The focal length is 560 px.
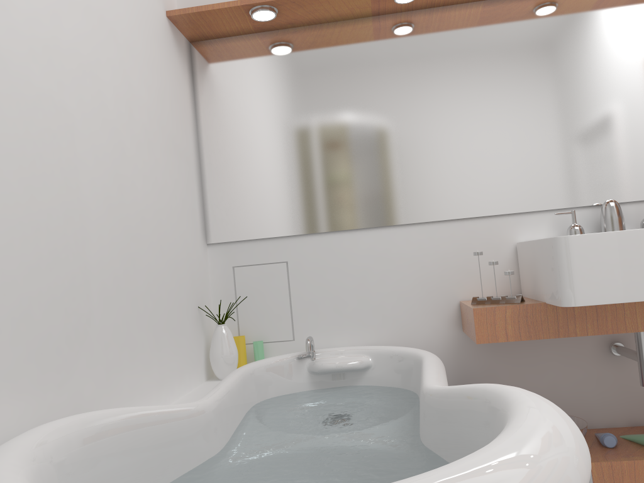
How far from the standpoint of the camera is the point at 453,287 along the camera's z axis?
227 centimetres

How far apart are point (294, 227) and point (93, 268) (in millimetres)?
1023

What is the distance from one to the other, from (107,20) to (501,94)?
150 cm

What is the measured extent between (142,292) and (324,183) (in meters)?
0.93

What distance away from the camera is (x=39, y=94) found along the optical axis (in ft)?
4.25

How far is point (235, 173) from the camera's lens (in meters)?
2.39

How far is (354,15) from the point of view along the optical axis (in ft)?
7.61

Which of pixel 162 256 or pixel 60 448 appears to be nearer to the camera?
pixel 60 448

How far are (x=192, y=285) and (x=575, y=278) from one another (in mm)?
1361

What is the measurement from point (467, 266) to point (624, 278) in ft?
2.20

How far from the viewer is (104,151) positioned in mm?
1579

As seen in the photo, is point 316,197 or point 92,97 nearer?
point 92,97

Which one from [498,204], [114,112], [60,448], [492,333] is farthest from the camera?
[498,204]

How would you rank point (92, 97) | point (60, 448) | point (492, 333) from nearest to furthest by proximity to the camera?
point (60, 448) < point (92, 97) < point (492, 333)

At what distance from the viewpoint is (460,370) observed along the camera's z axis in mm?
2258

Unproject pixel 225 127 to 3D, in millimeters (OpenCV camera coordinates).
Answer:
(-416, -492, 2403)

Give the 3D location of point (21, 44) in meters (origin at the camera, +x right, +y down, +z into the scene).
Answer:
(-0.67, -0.44, 1.25)

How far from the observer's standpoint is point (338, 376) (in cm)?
219

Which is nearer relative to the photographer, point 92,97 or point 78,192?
point 78,192

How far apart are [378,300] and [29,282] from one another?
1416 mm

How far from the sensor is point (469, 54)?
7.52ft

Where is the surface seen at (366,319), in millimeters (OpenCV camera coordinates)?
(184, 322, 2310)

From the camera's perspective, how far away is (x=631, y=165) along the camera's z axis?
220cm
